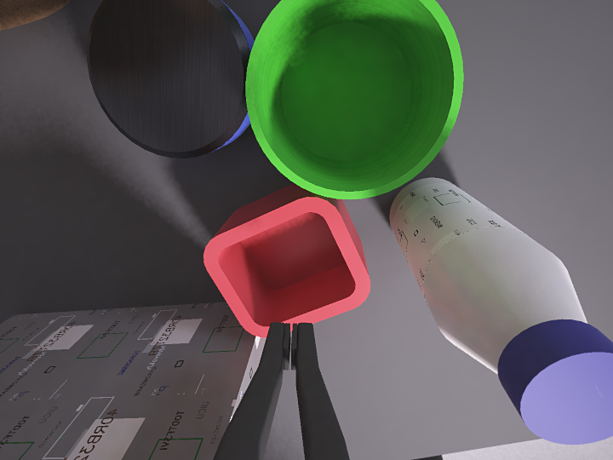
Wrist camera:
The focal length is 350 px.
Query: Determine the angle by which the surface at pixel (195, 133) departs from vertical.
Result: 90°
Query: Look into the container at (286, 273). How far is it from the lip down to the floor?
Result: 0.042 meters
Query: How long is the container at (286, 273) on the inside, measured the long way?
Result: 0.064 meters
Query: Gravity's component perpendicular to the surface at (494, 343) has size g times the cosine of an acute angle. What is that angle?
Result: 69°
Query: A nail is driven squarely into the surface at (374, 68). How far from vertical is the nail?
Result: 0°
